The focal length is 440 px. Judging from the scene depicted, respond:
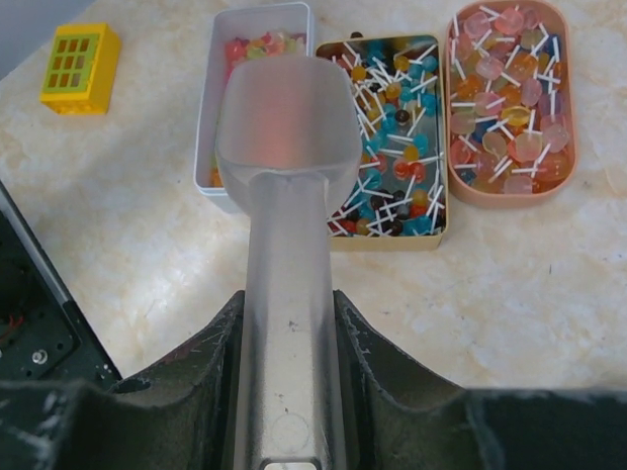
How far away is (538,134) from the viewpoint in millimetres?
363

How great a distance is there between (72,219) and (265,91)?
1.355 feet

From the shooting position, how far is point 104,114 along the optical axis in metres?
0.492

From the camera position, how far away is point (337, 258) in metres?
0.409

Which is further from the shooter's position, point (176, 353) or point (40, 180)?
point (40, 180)

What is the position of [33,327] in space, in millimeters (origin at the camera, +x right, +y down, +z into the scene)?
(-282, 94, 431)

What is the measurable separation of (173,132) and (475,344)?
0.367 m

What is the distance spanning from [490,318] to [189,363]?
342 mm

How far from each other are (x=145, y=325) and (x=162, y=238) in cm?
8.9

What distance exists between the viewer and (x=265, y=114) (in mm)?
134

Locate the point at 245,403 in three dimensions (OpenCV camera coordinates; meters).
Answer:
(-0.015, 0.037, 0.096)

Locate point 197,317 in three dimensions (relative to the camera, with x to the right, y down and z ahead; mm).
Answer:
(-111, 80, 417)

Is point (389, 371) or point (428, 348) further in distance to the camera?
point (428, 348)

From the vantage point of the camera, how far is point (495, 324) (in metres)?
0.373

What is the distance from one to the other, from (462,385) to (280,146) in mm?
311

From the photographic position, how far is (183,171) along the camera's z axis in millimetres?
458

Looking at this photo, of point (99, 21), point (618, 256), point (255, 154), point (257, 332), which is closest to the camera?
point (257, 332)

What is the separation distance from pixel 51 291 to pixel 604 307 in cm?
52.0

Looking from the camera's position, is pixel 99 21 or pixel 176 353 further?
pixel 99 21

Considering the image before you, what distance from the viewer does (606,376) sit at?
0.350m

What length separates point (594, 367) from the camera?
353mm

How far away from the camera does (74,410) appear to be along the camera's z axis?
1.27 inches

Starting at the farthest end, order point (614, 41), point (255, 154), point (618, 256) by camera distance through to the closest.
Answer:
point (614, 41) → point (618, 256) → point (255, 154)
